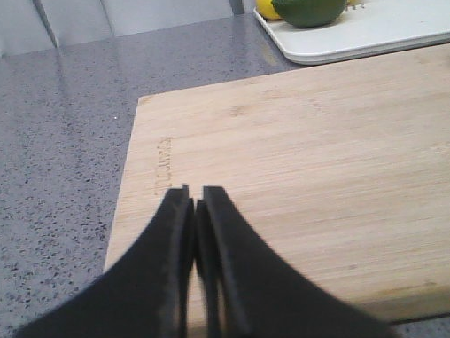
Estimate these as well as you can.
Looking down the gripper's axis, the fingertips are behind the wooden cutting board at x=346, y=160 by 12 centimeters.
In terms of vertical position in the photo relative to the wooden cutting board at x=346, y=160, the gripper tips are further down.
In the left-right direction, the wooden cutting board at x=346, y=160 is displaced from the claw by 9 centimeters right.
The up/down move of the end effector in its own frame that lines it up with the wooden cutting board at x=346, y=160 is 4 centimeters down.
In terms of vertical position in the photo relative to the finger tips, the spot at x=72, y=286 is further down.
